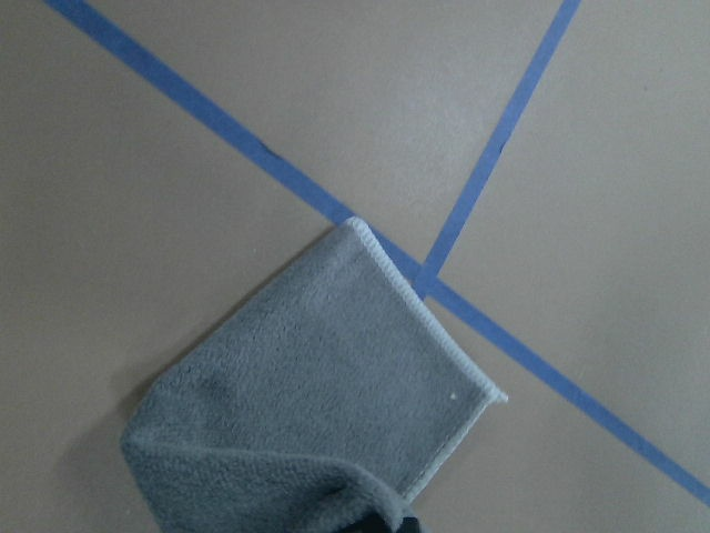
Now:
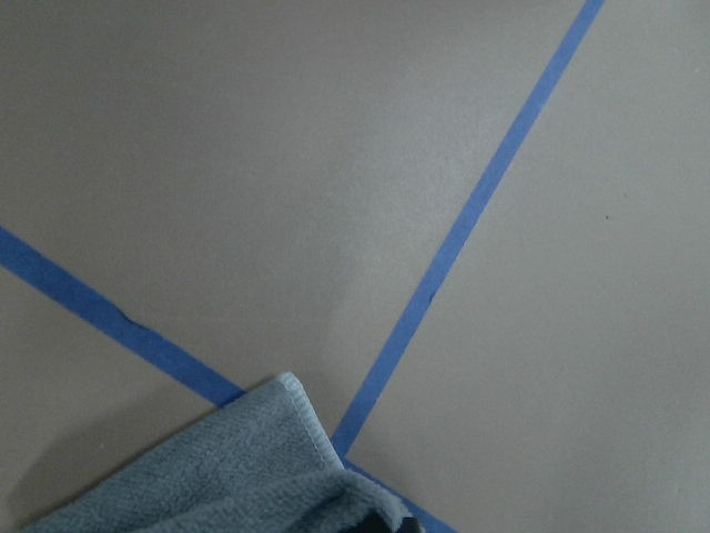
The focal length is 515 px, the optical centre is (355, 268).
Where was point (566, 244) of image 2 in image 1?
[611, 110]
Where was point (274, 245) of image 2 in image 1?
[374, 95]
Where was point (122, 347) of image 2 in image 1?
[263, 171]
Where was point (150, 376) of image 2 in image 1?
[285, 197]
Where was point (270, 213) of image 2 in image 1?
[370, 67]
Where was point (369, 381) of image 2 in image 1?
[454, 215]
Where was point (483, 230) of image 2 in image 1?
[542, 92]
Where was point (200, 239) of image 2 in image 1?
[317, 86]
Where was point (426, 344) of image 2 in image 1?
[498, 188]
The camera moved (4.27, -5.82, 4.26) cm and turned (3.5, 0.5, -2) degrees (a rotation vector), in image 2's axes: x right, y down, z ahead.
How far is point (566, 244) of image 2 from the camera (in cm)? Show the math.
Same point in image 1: (611, 110)
Lens distortion: small
Corrected for the turn = (611, 110) rotated by (-3.5, -0.5, 2) degrees = (606, 153)
Shift in y = 153 - 244 = -91 px
Pixels from centre = 153 - 268 = -115 px
Depth = (focal length * move down - pixels from centre * move ahead) / shift = (515 * (-5.82) - (-115) * 4.26) / (-91) = (-2997.3 - (-489.9)) / (-91) = -2507.4 / (-91) = 27.6 cm
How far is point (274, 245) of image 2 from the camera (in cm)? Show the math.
Same point in image 1: (374, 95)
Lens distortion: small
Corrected for the turn = (374, 95) rotated by (-3.5, -0.5, 2) degrees = (375, 130)
Shift in y = 130 - 245 = -115 px
Pixels from centre = 130 - 268 = -138 px
Depth = (focal length * move down - pixels from centre * move ahead) / shift = (515 * (-5.82) - (-138) * 4.26) / (-115) = (-2997.3 - (-587.88)) / (-115) = -2409.42 / (-115) = 21.0 cm
